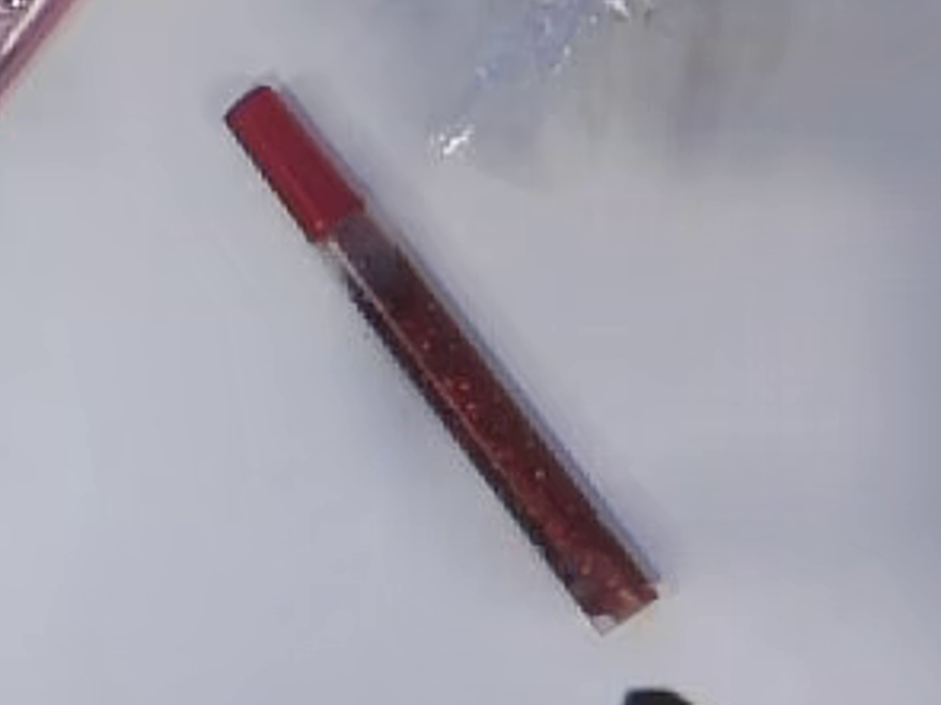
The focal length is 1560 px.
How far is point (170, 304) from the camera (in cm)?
34.1
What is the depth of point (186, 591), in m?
0.348
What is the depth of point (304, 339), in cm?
33.3
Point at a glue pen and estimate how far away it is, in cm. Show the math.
Pixel: (435, 355)
Edge pixels: (250, 94), (635, 615)
Size in pixels = √((635 - 250)² + (615 - 94)²) = 648 px
Physical size ≈ 13.0 cm
Depth = focal length × physical size / size in pixels = 1560 × 13.0 / 648 = 31.3 cm
